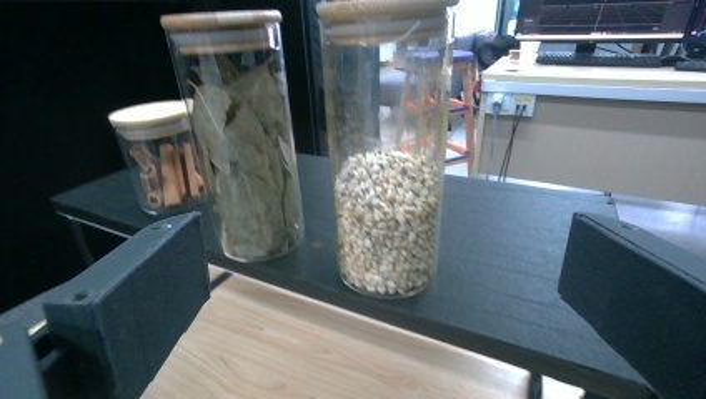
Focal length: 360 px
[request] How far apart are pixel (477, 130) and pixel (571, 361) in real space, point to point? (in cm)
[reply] approx. 138.5 centimetres
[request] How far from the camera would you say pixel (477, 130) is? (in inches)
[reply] approx. 56.9 inches
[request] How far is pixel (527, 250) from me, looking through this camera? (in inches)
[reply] approx. 9.8 inches
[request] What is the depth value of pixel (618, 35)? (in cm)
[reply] approx. 142.4 centimetres
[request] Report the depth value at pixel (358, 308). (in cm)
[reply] approx. 21.2 centimetres
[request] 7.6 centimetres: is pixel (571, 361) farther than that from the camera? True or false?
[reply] true
